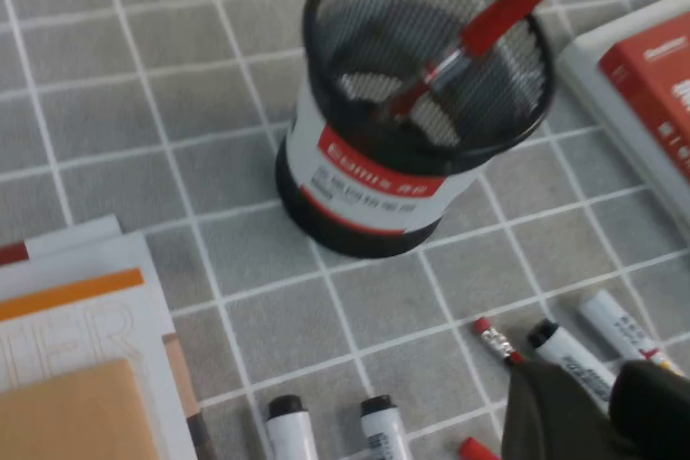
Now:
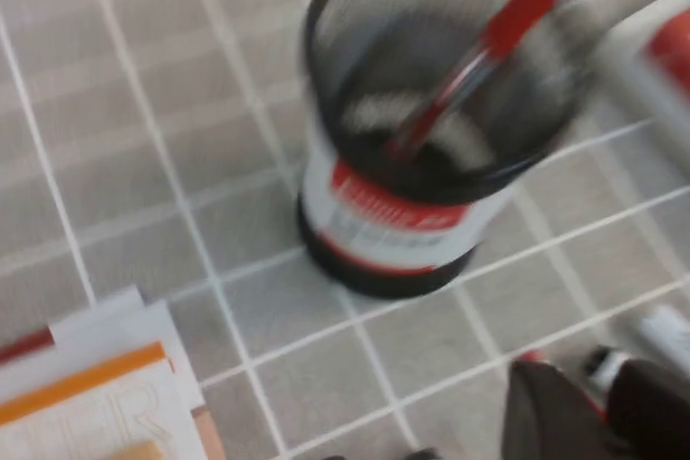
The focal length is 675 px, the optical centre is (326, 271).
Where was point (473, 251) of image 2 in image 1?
[438, 222]
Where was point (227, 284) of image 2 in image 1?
[205, 225]
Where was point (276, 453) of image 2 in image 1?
[240, 386]
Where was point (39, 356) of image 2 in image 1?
[13, 268]
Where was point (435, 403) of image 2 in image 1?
[392, 356]
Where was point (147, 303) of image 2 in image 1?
[124, 232]
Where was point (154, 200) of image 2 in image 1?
[139, 136]
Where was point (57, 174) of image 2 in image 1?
[43, 97]
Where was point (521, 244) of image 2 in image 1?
[483, 221]
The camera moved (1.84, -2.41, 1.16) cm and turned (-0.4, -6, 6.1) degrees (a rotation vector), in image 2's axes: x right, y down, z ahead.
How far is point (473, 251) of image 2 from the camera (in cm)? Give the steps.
Match in image 1: (438, 222)
Lens distortion: small
With the camera's turn undone = (438, 222) rotated by (0.4, 6, -6.1) degrees = (506, 200)
Shift in y = 200 - 251 = -51 px
Pixels from centre = 200 - 271 = -71 px
Depth = (focal length * move down - pixels from centre * move ahead) / shift = (675 * (-2.41) - (-71) * 1.16) / (-51) = (-1626.75 - (-82.36)) / (-51) = -1544.39 / (-51) = 30.3 cm
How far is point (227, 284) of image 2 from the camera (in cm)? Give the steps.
Match in image 1: (205, 225)
Lens distortion: small
With the camera's turn undone = (205, 225) rotated by (0.4, 6, -6.1) degrees = (272, 230)
Shift in y = 230 - 284 = -54 px
Pixels from centre = 230 - 271 = -41 px
Depth = (focal length * move down - pixels from centre * move ahead) / shift = (675 * (-2.41) - (-41) * 1.16) / (-54) = (-1626.75 - (-47.56)) / (-54) = -1579.19 / (-54) = 29.2 cm
